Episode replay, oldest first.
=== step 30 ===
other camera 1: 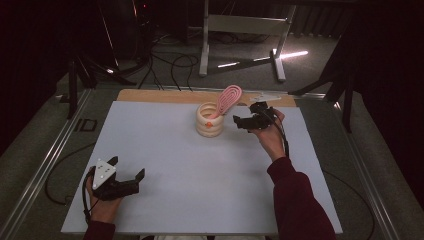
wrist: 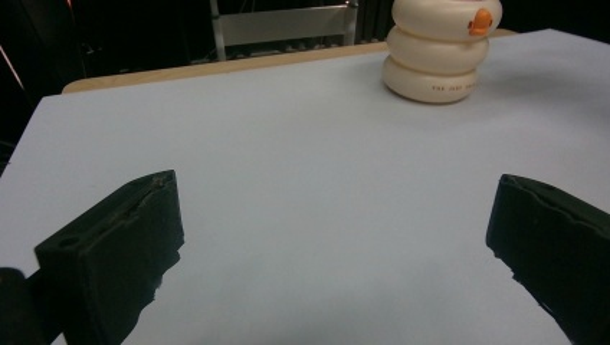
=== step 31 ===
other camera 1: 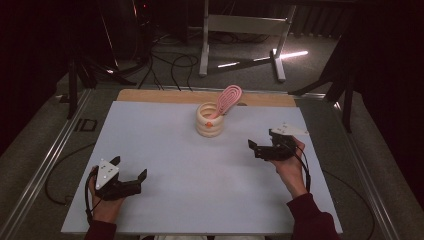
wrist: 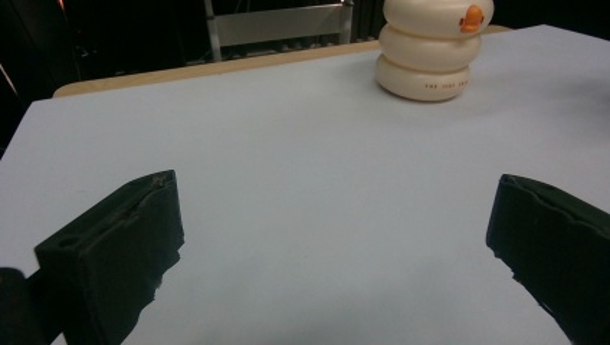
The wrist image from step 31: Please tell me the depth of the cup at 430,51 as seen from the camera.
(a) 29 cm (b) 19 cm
a
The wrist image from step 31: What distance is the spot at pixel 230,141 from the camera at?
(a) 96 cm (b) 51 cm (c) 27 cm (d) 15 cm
c
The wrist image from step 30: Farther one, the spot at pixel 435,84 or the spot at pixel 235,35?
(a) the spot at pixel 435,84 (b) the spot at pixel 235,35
b
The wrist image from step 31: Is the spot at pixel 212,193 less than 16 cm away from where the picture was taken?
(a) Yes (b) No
b
